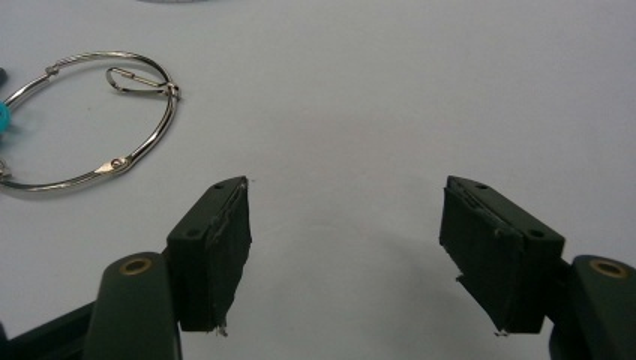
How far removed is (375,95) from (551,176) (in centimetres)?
8.6

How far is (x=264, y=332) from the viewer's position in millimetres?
110

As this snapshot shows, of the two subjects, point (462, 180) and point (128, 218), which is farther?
point (128, 218)

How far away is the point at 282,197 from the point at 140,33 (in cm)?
14.8

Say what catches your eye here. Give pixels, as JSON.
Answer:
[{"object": "large metal ring", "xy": [98, 119]}]

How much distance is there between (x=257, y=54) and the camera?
7.25 inches

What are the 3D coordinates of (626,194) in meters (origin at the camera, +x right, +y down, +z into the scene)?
(0.129, 0.006, 0.135)

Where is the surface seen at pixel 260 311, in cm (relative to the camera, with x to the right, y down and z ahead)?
(-2.0, 4.6, 11.4)

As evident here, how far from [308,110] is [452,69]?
0.269 feet

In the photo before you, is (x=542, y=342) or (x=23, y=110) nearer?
(x=542, y=342)

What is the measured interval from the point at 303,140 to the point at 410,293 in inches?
3.13

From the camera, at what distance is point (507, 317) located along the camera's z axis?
0.069 meters

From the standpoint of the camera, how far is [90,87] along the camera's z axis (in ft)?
0.571

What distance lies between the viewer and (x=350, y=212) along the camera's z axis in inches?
5.22

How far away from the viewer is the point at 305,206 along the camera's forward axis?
134 mm

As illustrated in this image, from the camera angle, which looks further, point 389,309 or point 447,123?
point 447,123

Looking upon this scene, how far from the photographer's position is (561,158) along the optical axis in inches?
5.68

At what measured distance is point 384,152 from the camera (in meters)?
0.148
